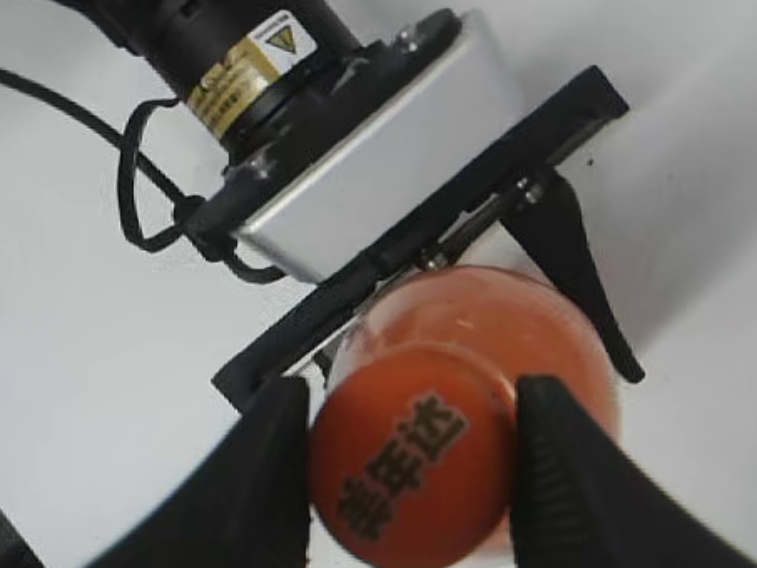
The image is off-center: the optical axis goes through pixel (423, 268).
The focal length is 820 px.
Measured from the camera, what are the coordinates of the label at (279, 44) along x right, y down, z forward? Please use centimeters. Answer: (-5.0, -8.0, 29.0)
